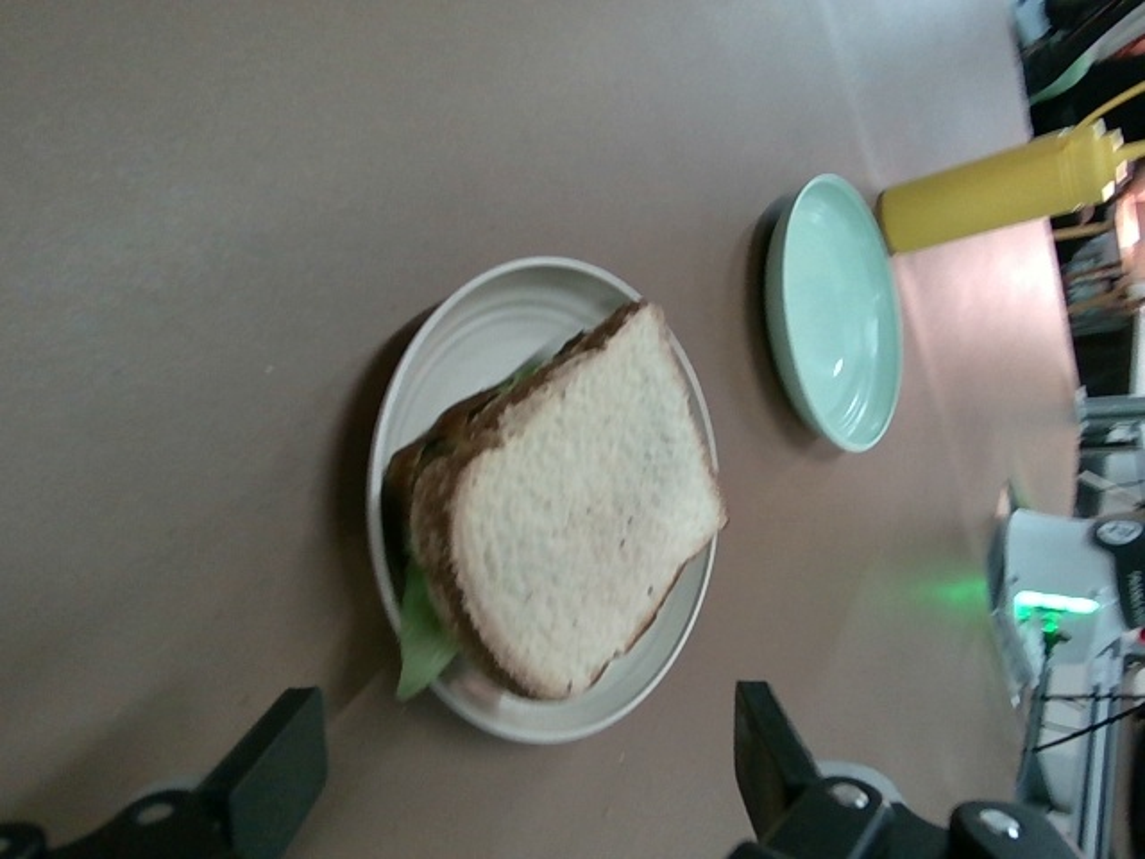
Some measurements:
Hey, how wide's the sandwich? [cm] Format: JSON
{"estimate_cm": 13.9}
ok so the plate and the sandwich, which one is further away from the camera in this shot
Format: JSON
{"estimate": "plate"}
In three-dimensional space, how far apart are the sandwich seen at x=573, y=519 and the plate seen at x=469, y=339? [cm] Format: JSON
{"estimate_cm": 9.4}
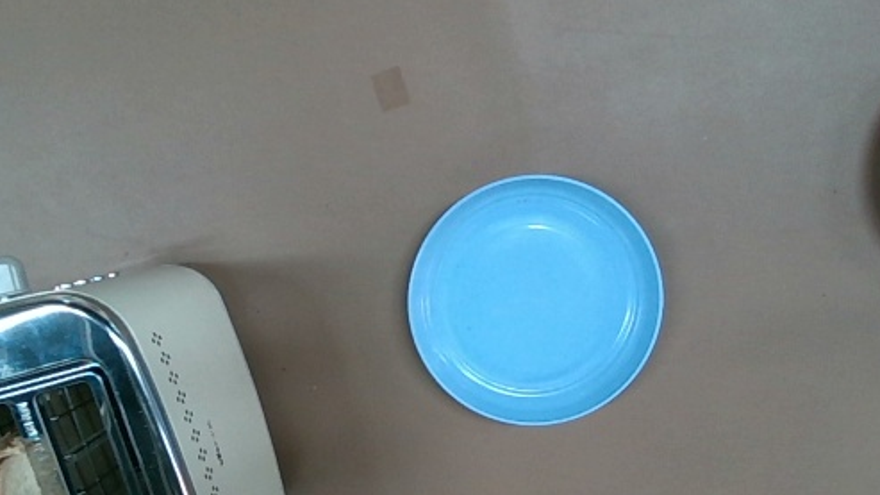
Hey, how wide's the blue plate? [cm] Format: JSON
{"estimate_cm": 20.3}
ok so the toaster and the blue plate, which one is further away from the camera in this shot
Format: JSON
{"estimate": "blue plate"}
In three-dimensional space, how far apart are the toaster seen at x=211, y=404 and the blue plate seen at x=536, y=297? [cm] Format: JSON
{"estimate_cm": 26.2}
